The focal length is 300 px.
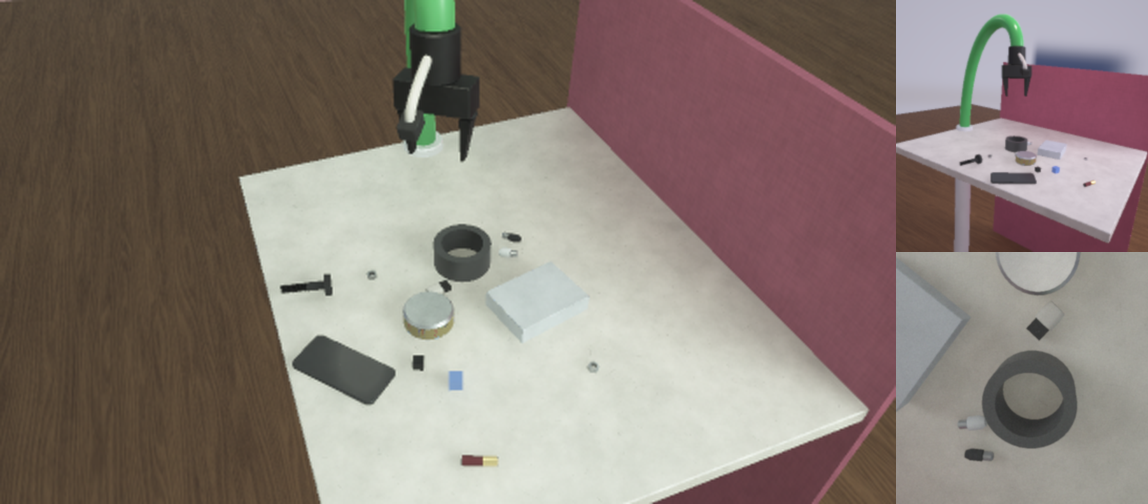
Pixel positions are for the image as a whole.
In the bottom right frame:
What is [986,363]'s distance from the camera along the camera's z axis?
370 millimetres

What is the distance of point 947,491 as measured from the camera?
0.434 m

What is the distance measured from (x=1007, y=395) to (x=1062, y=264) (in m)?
0.170

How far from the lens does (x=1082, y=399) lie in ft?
1.206

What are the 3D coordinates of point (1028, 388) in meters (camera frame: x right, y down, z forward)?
(0.009, 0.014, 0.373)

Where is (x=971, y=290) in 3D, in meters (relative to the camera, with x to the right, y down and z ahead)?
(-0.057, -0.099, 0.347)

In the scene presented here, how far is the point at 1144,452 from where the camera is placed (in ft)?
1.240

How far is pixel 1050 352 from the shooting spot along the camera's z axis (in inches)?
14.00

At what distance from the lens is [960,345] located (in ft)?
1.206

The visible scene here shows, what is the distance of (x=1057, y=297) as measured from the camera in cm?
33.6

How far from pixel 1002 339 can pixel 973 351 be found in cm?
3.9

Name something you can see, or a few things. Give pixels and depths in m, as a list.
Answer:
- can [1038,270]: 0.297 m
- plug [1045,320]: 0.328 m

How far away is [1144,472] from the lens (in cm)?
38.7

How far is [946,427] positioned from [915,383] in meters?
0.081
